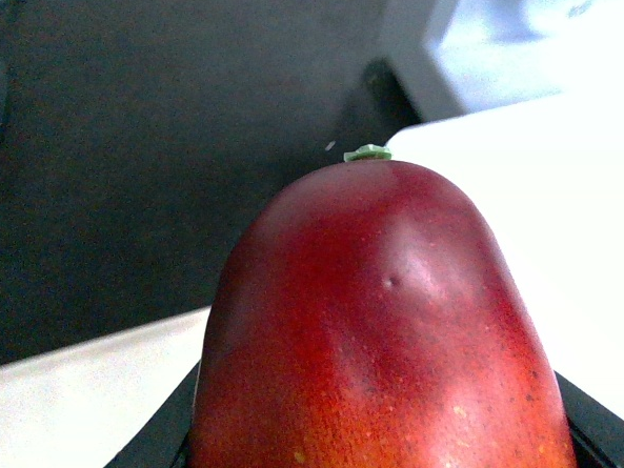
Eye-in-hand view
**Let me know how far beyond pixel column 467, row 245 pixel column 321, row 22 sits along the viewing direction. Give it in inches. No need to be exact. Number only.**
14

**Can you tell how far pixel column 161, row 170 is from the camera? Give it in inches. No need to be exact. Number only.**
13

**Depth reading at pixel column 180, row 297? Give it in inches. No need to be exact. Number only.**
11

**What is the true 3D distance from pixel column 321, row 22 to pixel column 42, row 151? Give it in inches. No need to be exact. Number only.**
11

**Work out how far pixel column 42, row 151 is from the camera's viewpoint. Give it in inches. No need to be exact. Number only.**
13

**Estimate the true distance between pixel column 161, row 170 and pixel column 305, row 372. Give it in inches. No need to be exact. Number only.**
12

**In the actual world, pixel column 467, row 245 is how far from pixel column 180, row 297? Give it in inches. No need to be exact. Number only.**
10

